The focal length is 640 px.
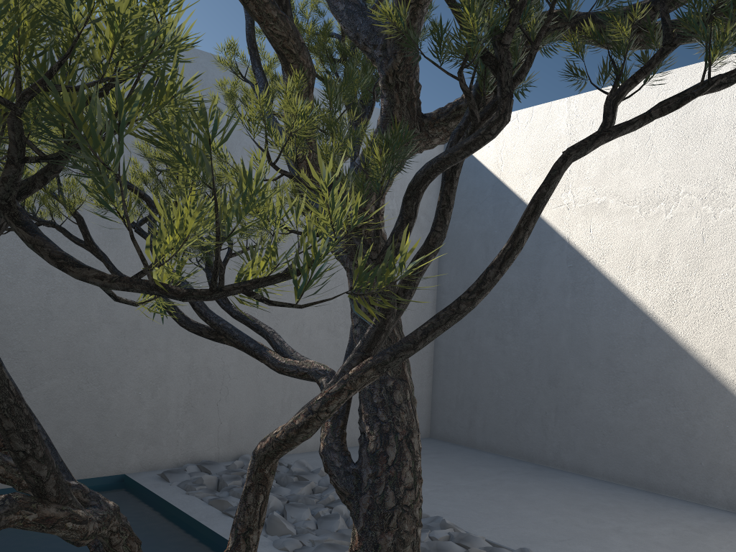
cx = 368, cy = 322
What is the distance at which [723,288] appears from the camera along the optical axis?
385 cm

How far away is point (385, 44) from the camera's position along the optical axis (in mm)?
1255

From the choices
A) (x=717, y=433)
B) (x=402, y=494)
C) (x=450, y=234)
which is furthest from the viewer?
(x=450, y=234)

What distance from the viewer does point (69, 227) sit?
12.2ft

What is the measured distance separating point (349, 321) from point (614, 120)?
4269 millimetres

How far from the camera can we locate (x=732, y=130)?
384 cm

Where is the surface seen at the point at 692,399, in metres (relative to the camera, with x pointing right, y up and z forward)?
(2.03, -0.48, 3.97)

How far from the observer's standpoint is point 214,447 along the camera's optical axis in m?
4.36

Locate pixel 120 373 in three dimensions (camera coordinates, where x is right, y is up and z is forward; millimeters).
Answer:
(-1530, -317, 3928)

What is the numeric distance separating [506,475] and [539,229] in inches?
73.5

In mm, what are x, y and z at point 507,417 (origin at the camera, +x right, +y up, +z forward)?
(1105, -756, 5053)

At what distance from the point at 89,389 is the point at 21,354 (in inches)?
16.8

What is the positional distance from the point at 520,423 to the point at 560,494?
1.01 m

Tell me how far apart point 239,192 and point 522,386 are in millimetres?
4817

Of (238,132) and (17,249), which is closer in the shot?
(17,249)

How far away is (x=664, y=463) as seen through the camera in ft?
13.4

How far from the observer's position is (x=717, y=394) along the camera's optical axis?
12.7ft

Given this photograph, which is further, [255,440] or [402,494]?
[255,440]

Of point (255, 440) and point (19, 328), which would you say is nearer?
point (19, 328)

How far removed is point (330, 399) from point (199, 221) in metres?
0.63

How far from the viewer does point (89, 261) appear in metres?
3.79

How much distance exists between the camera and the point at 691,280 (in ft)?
13.1

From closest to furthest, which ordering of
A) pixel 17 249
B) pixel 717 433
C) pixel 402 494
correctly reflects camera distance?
1. pixel 402 494
2. pixel 17 249
3. pixel 717 433
